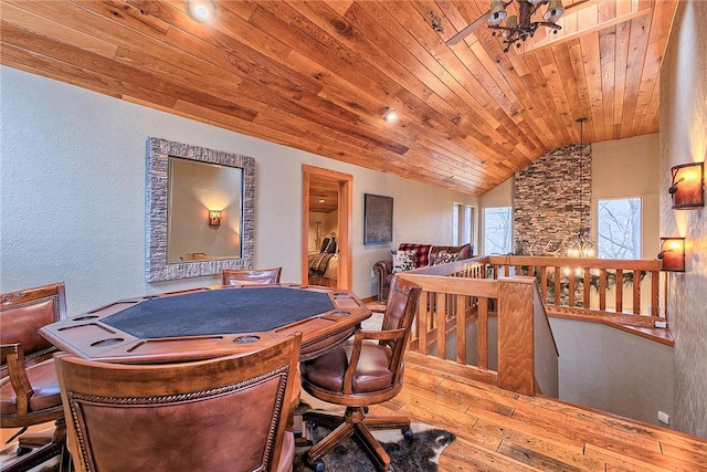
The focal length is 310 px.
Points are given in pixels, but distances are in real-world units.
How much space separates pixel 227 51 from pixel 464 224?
727 centimetres

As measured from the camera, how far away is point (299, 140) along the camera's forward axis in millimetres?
3865

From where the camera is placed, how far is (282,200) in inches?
151

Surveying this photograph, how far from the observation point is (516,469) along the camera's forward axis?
1.43 m

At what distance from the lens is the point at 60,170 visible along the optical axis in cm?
225

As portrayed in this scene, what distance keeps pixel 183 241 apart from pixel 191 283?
423mm

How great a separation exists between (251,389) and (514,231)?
855 cm

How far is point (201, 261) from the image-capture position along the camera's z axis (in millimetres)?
3076

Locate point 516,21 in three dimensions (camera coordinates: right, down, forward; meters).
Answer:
(1.32, -1.73, 2.53)

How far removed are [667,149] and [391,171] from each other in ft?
11.5

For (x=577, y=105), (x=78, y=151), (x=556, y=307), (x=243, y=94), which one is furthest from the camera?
(x=577, y=105)

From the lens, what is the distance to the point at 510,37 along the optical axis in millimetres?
2627

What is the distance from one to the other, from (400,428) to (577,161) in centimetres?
792

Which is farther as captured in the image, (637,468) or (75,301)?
(75,301)

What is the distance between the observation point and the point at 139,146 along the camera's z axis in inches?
104

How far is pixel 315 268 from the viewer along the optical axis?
233 inches

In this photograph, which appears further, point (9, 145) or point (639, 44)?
point (639, 44)

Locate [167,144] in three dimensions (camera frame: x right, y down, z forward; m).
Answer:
(-1.65, -0.81, 2.76)

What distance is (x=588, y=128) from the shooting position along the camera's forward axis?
20.1 ft

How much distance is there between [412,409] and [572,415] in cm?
91

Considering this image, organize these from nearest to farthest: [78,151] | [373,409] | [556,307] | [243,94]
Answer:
[373,409] < [78,151] < [243,94] < [556,307]

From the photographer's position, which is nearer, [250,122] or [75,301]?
[75,301]

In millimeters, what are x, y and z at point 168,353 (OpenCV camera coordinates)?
(-592, 375, 1000)
